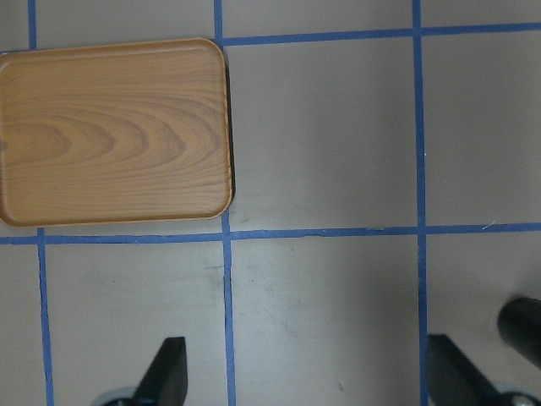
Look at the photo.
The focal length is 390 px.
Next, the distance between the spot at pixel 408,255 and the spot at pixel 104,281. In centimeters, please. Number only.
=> 38.6
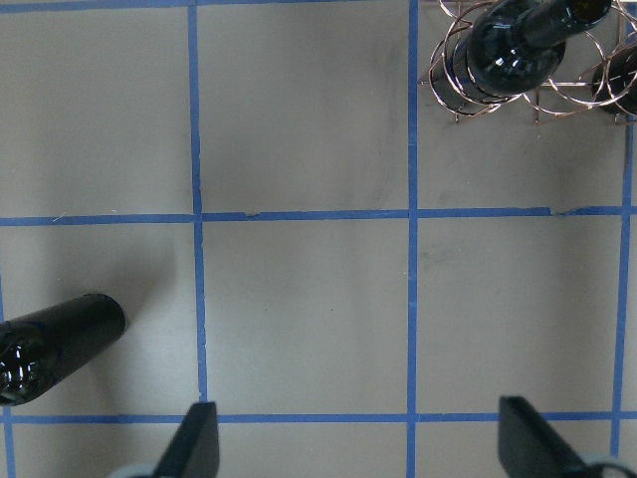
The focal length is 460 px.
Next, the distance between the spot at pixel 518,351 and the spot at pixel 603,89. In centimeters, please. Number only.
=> 30.1
